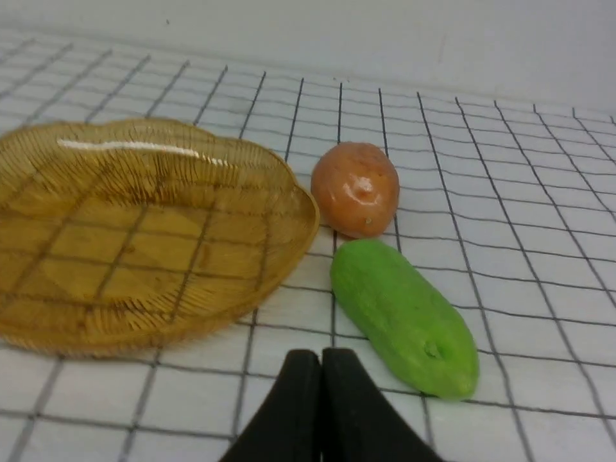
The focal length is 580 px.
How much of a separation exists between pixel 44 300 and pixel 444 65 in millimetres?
583

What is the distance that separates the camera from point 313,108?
66.6 centimetres

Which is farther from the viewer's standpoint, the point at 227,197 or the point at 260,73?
the point at 260,73

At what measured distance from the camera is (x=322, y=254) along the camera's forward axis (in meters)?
0.417

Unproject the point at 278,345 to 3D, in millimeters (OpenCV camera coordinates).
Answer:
(-17, 66, 334)

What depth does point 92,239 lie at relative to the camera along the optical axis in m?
0.400

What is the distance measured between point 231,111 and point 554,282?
371 mm

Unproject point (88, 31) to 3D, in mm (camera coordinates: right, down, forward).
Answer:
(-284, -257, 757)

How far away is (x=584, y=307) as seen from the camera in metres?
0.396

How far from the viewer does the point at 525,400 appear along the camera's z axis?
1.039ft

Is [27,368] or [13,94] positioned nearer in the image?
[27,368]

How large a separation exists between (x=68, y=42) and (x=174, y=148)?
379 millimetres

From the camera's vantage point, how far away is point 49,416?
0.281 metres

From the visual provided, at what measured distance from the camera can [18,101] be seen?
57.4 cm

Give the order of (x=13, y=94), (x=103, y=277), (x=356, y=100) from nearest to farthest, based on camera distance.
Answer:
(x=103, y=277) < (x=13, y=94) < (x=356, y=100)

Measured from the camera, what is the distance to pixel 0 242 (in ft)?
1.260

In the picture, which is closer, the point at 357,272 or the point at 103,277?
the point at 357,272

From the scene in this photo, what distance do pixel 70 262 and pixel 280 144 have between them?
255 mm

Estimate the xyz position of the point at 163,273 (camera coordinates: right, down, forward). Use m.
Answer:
(-0.094, 0.027, 0.378)

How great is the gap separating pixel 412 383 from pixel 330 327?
0.067m

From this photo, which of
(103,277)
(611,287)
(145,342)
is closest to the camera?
(145,342)

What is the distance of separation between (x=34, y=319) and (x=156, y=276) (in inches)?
2.97

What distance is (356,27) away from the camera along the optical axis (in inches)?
28.83
